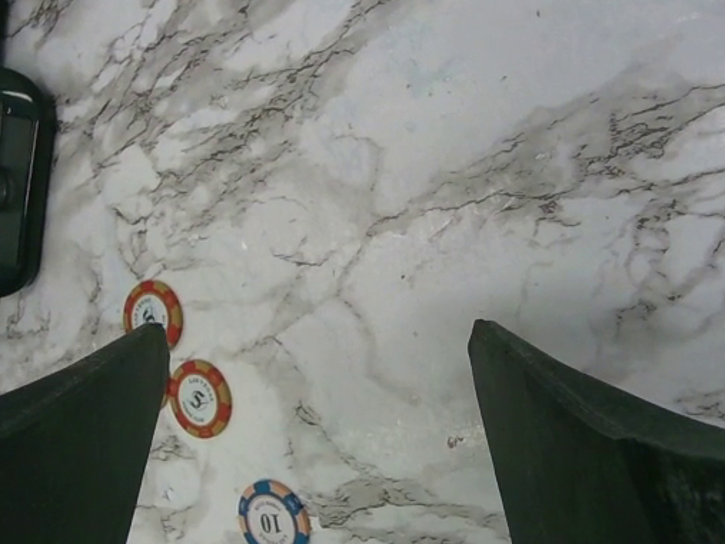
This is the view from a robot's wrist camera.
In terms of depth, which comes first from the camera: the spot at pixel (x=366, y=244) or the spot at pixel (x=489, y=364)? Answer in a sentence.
The spot at pixel (x=489, y=364) is in front.

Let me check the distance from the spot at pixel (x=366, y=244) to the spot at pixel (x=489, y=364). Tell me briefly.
Around 109 millimetres.

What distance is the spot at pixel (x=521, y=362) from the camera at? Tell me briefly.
111 millimetres.

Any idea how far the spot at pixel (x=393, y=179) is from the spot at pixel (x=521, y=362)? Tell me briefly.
Somewhere around 129 millimetres.

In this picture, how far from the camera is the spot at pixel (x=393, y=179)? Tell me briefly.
Looks like 226 millimetres.

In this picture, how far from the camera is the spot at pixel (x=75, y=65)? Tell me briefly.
Roughly 312 millimetres.

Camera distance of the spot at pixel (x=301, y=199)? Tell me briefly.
247 millimetres.

